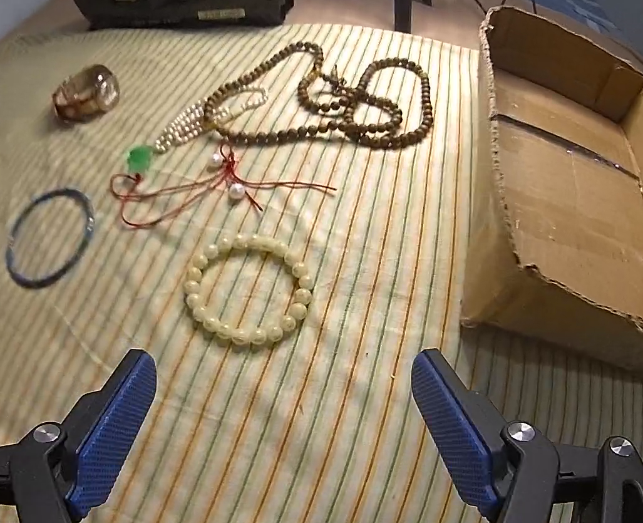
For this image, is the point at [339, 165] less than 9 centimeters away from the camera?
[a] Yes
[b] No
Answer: [b] No
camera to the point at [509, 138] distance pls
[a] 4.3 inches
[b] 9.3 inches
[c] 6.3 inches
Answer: [b] 9.3 inches
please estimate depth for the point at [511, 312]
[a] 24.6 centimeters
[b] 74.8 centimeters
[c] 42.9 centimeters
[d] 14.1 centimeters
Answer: [d] 14.1 centimeters
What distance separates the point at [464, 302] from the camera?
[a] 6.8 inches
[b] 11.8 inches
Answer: [a] 6.8 inches
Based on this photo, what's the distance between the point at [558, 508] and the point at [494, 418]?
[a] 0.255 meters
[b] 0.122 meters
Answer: [b] 0.122 meters
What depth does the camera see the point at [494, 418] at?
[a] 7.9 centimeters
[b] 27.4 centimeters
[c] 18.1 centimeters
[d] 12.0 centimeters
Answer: [a] 7.9 centimeters
